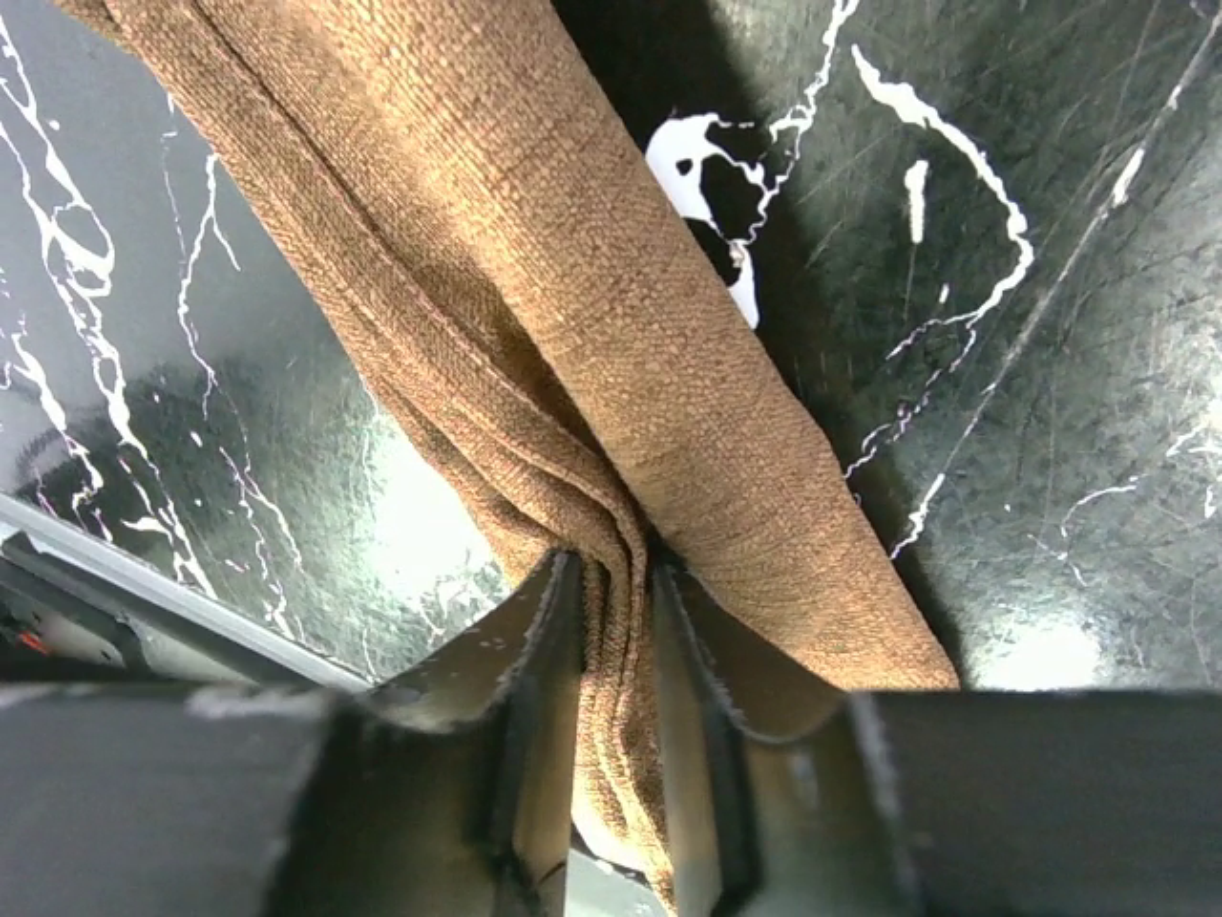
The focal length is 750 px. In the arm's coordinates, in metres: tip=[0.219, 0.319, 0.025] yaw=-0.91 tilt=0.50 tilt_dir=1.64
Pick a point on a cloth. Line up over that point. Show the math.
Cloth: at (430, 153)
Where the gripper would land: (609, 564)
Gap right in the picture ≈ -0.022 m
Gap up in the picture ≈ 0.077 m
Picture right, in the arm's axes = (cos(yaw), sin(yaw)) = (cos(-0.91), sin(-0.91)) = (0.614, -0.790)
Picture up, in the arm's axes = (-sin(yaw), cos(yaw)) = (0.790, 0.614)
Move = gap right × picture right + gap up × picture up = -0.022 × (0.614, -0.790) + 0.077 × (0.790, 0.614) = (0.047, 0.065) m
Goal = tip + move = (0.219, 0.319) + (0.047, 0.065) = (0.266, 0.384) m
Length of the move = √(0.047² + 0.065²) = 0.080 m
Lined up already (within 0.02 m)? 0.080 ≥ 0.02, so no
